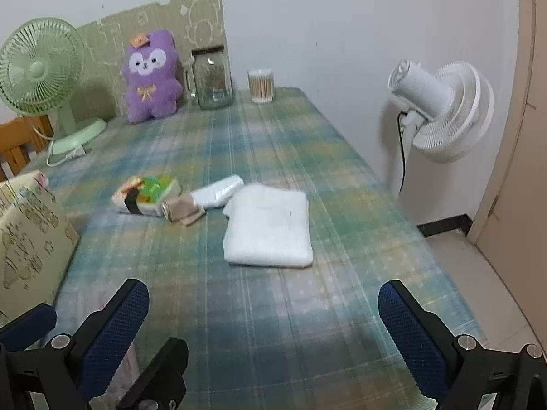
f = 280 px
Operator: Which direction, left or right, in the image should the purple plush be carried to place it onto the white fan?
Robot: right
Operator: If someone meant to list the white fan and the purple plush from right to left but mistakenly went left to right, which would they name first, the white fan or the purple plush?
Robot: the purple plush
